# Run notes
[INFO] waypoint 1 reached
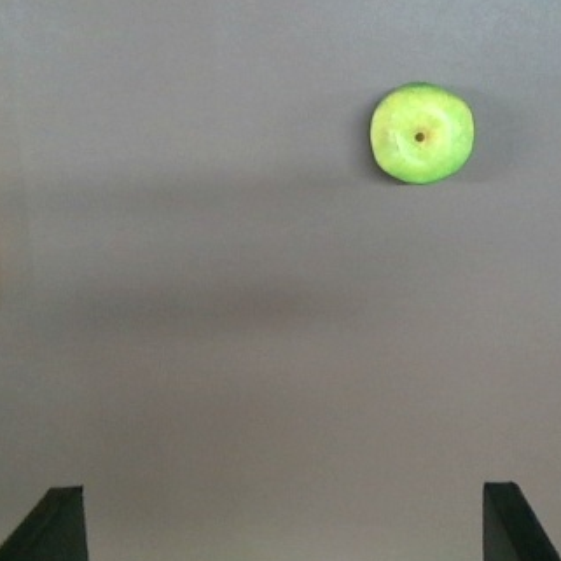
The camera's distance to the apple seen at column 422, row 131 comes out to 502 millimeters.
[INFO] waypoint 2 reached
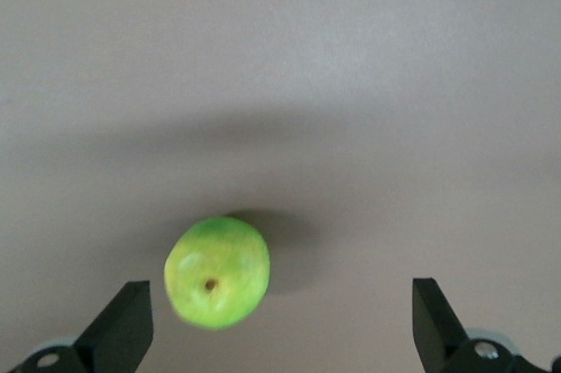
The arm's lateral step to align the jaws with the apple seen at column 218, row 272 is 56 millimeters left.
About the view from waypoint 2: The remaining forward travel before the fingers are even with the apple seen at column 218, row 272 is 155 millimeters.
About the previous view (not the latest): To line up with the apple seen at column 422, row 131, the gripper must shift right.
